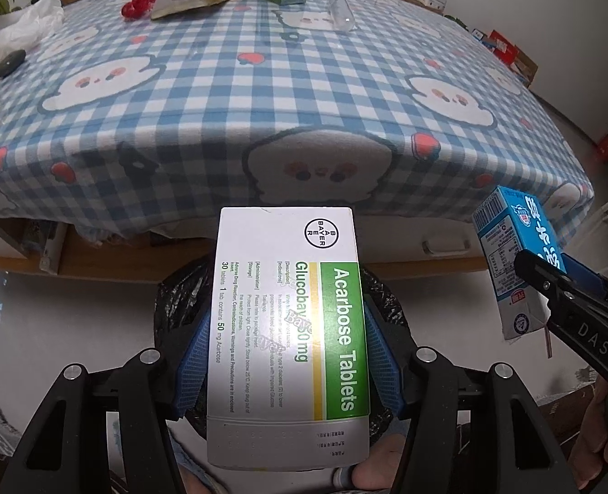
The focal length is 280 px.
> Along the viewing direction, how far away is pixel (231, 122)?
It's about 15.4 cm away.
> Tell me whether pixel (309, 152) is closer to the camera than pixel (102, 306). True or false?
true
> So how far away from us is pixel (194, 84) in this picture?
It's roughly 16.7 cm from the lens.
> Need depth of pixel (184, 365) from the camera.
Its depth is about 7.3 cm.
